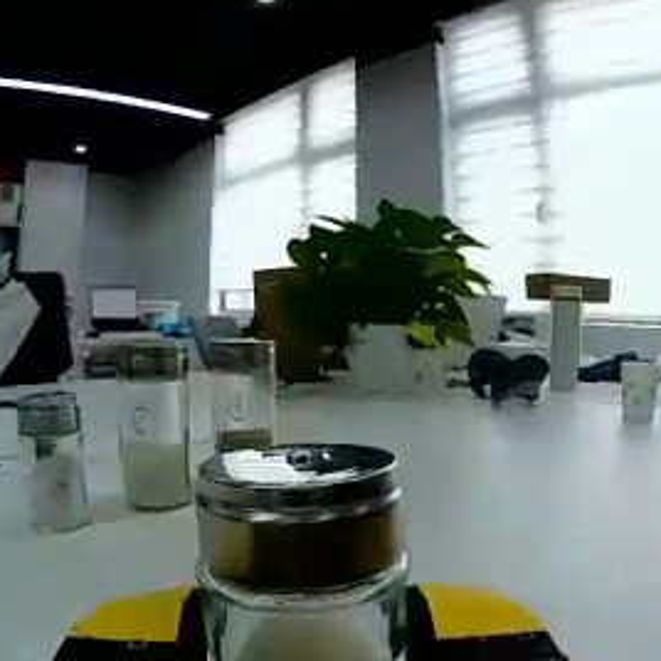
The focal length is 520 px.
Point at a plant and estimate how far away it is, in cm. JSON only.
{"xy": [400, 267], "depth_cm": 88.2}
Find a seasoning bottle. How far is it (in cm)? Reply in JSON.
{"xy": [154, 425], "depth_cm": 35.2}
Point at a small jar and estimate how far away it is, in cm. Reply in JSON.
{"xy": [302, 573], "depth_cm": 8.8}
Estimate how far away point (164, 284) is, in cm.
499.0
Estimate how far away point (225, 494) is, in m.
0.093
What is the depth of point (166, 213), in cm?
492.1
